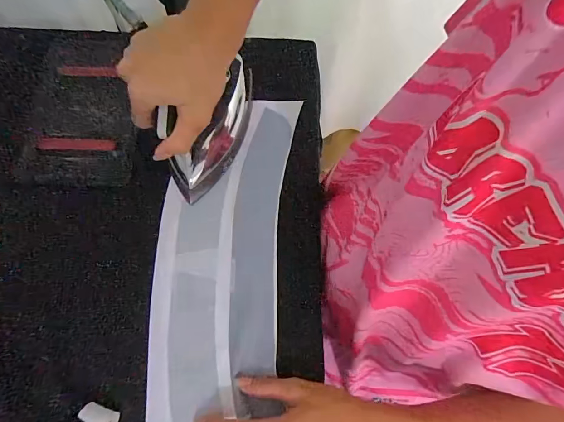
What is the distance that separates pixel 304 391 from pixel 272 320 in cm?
7.7

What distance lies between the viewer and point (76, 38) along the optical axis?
502 mm

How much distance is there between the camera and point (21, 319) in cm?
39.0

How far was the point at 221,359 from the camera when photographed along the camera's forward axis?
354 millimetres

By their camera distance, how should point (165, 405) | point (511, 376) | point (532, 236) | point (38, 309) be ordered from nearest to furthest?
point (532, 236), point (511, 376), point (165, 405), point (38, 309)

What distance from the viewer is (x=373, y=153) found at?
0.31 metres

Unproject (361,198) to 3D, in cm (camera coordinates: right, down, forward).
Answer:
(8.2, -1.3, 35.1)

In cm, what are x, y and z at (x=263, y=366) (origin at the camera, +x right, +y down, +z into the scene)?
(-1.9, 15.8, 34.4)

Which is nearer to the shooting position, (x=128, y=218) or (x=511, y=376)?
(x=511, y=376)

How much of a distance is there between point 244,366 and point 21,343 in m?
0.25

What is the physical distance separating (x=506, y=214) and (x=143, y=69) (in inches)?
11.41

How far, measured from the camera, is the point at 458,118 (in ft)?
0.57

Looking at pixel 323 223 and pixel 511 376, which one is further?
pixel 323 223

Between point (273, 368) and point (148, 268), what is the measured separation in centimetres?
20.8

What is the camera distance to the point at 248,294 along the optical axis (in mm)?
372

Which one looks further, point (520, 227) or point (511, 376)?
point (511, 376)

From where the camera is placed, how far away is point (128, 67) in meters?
0.29

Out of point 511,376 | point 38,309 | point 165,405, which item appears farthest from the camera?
point 38,309

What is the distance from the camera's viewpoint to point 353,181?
0.37 meters

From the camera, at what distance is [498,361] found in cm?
26.6

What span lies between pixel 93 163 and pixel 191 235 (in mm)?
168

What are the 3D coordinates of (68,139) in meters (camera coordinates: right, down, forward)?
(-0.276, -0.093, 0.439)

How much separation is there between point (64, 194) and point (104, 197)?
0.05 metres
